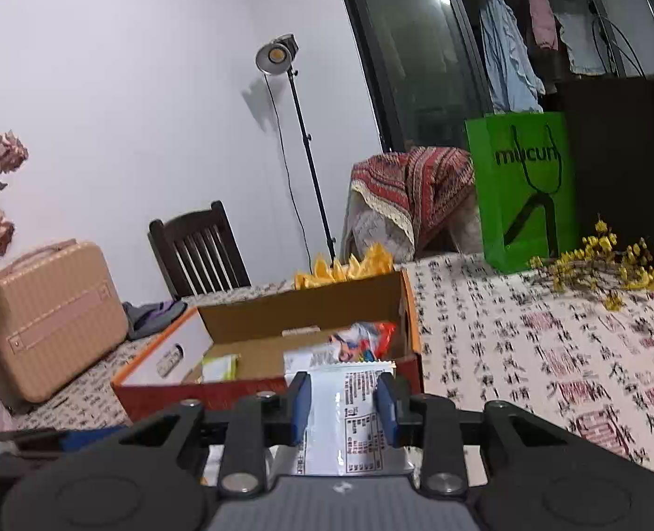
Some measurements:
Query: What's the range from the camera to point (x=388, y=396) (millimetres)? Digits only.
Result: 107
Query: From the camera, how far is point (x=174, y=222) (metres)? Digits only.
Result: 1.057
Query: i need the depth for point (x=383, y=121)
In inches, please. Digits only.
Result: 74.4
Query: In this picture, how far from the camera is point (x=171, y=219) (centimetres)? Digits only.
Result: 106.5
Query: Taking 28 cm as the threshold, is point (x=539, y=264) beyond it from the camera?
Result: yes
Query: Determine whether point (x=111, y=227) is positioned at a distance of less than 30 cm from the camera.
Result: no
